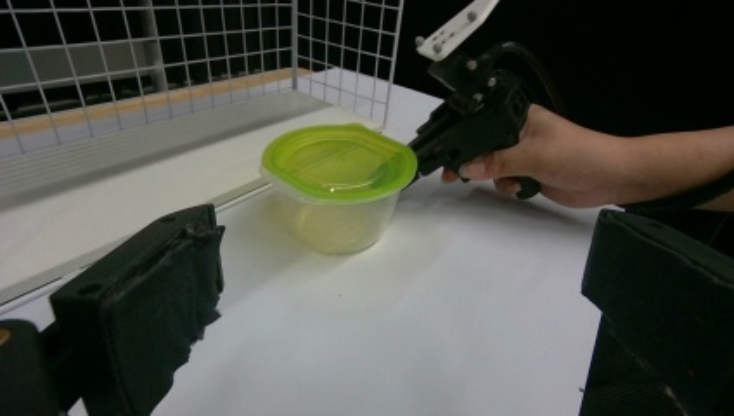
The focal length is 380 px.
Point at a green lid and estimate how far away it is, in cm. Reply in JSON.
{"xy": [340, 163], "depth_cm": 31.2}
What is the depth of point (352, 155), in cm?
30.9
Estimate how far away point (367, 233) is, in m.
0.269
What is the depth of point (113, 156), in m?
0.320
